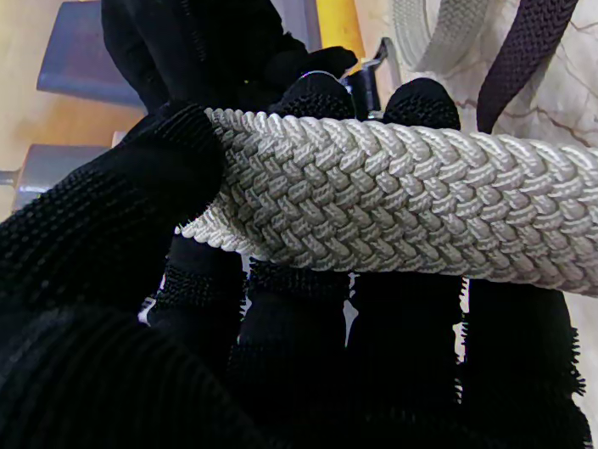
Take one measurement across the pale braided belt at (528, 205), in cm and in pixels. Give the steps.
True size ≈ 3.0 cm
Opposite edges: (513, 281), (541, 142)
Size in the image = √((541 − 513)² + (281 − 142)²) = 142 px
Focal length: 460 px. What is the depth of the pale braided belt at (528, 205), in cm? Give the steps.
Distance from the camera = focal length × true size / size in the image = 460 × 3.0 / 142 = 9.7 cm
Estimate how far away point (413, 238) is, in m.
0.097
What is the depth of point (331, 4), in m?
0.694
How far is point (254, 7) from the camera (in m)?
0.227
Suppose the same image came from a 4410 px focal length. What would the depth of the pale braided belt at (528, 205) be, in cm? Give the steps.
Distance from the camera = focal length × true size / size in the image = 4410 × 3.0 / 142 = 93.2 cm
